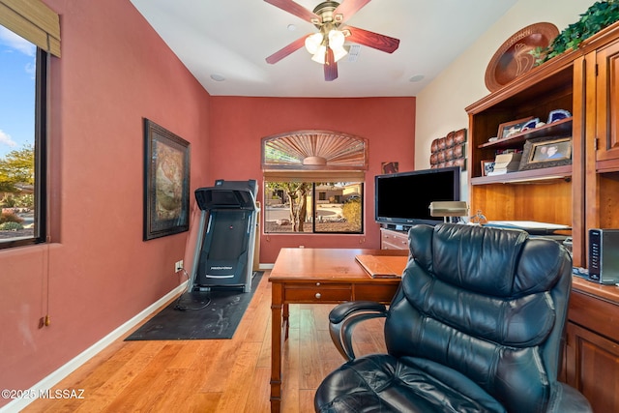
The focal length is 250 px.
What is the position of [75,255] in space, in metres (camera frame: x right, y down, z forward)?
(-1.68, 0.35, 1.76)

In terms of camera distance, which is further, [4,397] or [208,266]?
[208,266]

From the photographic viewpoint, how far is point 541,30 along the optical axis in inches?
76.2

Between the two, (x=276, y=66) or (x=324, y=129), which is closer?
(x=276, y=66)

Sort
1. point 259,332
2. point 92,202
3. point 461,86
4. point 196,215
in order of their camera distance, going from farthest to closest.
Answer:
point 196,215
point 461,86
point 259,332
point 92,202

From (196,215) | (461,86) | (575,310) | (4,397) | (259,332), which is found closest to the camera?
(575,310)

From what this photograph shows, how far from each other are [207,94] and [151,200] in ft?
7.62

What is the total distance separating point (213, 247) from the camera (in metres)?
3.39

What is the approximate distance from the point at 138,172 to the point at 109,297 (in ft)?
3.82

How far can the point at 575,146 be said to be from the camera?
51.6 inches

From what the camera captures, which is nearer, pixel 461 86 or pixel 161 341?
pixel 161 341

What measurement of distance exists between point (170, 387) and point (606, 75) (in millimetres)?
3022

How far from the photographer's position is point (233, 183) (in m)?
3.70

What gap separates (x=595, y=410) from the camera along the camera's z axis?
107 cm

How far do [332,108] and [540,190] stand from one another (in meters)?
3.14

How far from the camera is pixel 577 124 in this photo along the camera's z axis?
1308 millimetres

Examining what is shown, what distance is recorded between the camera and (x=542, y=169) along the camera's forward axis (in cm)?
152

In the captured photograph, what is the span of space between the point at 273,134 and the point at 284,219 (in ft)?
4.91

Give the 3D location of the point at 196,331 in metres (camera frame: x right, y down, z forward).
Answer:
(-1.06, 1.17, 2.30)

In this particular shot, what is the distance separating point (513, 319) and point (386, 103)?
396 centimetres

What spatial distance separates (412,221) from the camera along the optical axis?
3.15 m

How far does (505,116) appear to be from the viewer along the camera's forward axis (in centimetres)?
205

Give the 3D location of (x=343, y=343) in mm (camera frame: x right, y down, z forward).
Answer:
(167, 666, 1190)
